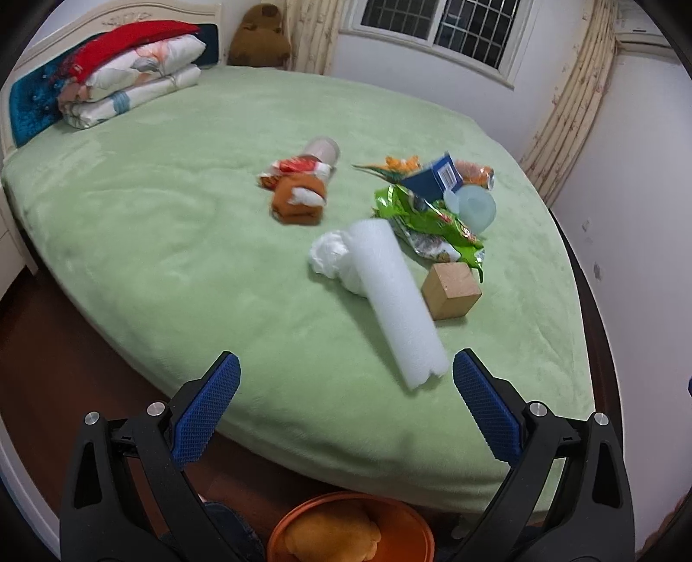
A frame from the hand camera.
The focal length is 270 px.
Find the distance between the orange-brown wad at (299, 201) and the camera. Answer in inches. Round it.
The camera is 10 in from the orange-brown wad at (299, 201).
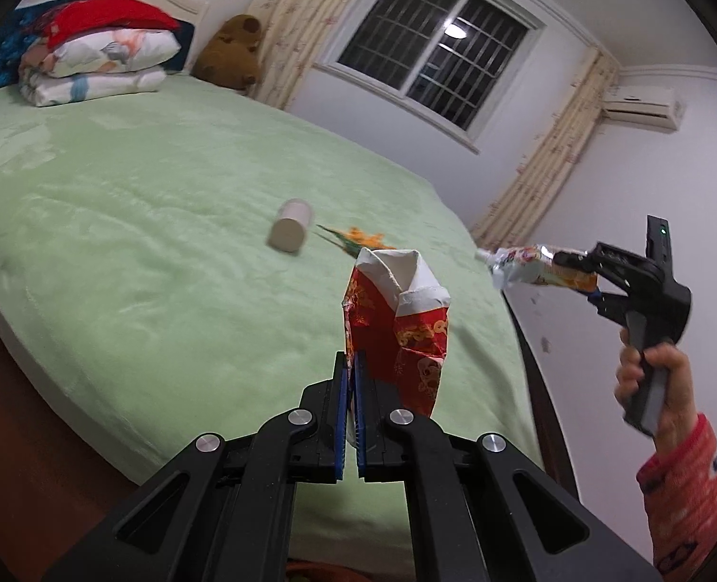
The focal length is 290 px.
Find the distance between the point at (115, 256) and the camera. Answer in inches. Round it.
The camera is 8 in from the point at (115, 256).
